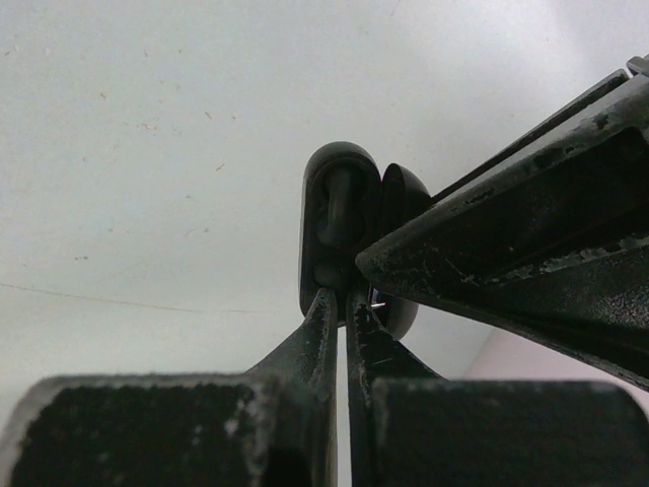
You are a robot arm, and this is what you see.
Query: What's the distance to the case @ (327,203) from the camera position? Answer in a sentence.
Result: From where the picture was taken, the case @ (327,203) is about 5.4 inches away.
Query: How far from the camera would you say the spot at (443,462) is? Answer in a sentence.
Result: The camera sees the spot at (443,462) at a depth of 1.2 inches.
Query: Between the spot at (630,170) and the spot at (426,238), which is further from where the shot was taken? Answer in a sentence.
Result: Of the spot at (426,238) and the spot at (630,170), the one farther from the camera is the spot at (426,238).
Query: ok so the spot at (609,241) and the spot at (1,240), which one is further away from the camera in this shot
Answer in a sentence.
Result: In terms of distance to the camera, between the spot at (609,241) and the spot at (1,240) the larger belongs to the spot at (1,240).
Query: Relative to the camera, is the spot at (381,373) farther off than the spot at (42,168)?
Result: nope
